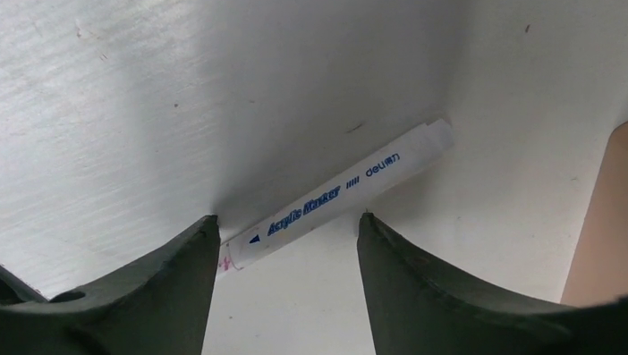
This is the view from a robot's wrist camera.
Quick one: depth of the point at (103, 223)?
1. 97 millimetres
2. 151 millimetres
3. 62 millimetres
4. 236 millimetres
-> 2
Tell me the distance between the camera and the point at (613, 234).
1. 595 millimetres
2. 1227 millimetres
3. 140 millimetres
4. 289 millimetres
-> 3
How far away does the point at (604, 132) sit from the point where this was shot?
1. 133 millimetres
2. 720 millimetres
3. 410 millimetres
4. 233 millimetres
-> 1
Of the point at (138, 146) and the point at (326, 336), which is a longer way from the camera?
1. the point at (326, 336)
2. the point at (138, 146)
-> 1
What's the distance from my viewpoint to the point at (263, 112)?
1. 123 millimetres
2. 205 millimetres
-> 1
